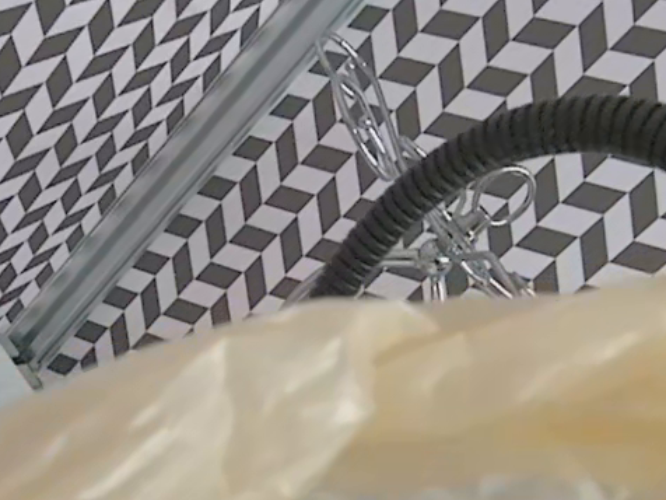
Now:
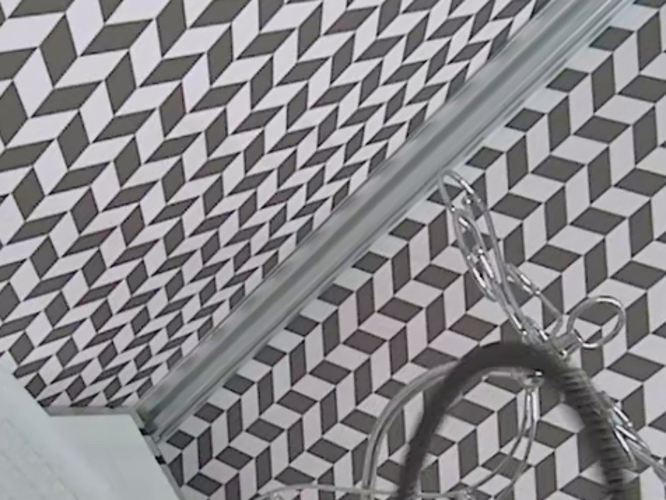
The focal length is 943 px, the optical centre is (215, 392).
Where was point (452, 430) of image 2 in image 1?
hidden
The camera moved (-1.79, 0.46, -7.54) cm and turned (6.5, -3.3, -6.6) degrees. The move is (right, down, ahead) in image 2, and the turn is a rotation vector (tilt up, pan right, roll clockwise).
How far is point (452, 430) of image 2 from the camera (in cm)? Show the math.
In image 1: hidden, so can't triangulate
Depth by eye ≈ 76.5 cm
